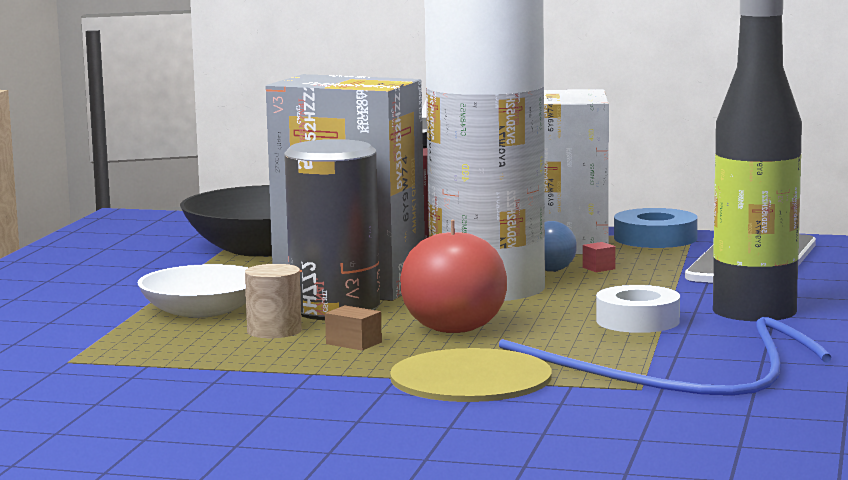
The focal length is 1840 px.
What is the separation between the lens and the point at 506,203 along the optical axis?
4.424 ft

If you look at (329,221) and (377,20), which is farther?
(377,20)

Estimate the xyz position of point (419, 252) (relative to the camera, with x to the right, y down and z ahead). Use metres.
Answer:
(-0.003, 0.009, 1.264)

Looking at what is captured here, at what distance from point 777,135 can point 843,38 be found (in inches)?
21.99

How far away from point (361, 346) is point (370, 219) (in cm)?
11.3

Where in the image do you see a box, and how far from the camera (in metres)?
(577, 162), 1.485 metres

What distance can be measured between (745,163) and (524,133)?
6.55 inches

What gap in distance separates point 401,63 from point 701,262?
1.852 feet

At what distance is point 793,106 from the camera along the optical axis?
128.1 cm

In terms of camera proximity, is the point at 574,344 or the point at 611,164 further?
the point at 611,164

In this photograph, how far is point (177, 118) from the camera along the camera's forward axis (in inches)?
142.05

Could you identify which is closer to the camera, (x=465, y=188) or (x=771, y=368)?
(x=771, y=368)

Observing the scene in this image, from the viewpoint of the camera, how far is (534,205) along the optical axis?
136.4cm

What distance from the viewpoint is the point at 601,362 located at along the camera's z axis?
1.21 metres

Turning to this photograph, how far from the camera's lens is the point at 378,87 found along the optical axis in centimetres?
134.7

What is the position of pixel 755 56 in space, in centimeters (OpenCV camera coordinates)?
(23.0, -12.7, 127.3)

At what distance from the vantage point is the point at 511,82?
1330 millimetres

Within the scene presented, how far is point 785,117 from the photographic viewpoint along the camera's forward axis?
1273 mm
